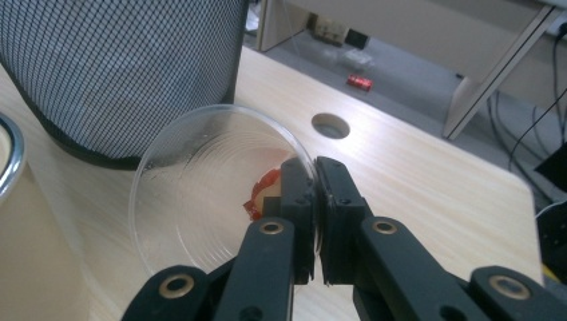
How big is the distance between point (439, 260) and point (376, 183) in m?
0.092

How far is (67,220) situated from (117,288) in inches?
2.85

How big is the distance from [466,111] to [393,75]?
618mm

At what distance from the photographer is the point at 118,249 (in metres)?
0.218

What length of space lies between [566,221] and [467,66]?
707 millimetres

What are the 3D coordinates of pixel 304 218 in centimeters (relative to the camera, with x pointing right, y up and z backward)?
(0.6, -1.6, -7.9)

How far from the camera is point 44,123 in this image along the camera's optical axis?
0.801 feet

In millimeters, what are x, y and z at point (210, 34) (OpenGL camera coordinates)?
(-55, 95, -218)

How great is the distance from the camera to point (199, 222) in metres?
0.162

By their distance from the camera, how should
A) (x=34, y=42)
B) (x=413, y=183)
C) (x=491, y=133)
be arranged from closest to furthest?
(x=34, y=42)
(x=413, y=183)
(x=491, y=133)

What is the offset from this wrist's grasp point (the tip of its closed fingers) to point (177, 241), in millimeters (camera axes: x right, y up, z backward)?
(-65, -36, -40)

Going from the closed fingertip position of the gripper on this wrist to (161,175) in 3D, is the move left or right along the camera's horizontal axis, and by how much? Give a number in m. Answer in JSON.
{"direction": "left", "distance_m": 0.069}

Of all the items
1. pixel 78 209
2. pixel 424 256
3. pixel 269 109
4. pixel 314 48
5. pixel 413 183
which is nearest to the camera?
pixel 424 256

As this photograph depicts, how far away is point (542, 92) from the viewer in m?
1.180

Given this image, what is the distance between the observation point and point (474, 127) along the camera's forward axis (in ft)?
5.387

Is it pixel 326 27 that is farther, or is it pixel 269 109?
pixel 326 27

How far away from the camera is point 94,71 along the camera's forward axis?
18.9 cm

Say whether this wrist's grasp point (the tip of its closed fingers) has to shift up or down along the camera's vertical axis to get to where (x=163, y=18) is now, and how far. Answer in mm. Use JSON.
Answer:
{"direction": "up", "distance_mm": 97}

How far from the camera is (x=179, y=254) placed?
15.1 cm

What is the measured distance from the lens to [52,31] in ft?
0.550

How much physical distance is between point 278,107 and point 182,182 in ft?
0.779

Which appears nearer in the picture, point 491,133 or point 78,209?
point 78,209

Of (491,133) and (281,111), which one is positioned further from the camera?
(491,133)

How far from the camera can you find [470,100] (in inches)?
53.20

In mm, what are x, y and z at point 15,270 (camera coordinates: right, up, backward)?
(-103, -43, -111)

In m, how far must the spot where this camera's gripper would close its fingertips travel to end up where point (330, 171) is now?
0.018

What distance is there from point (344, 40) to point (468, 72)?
976 millimetres
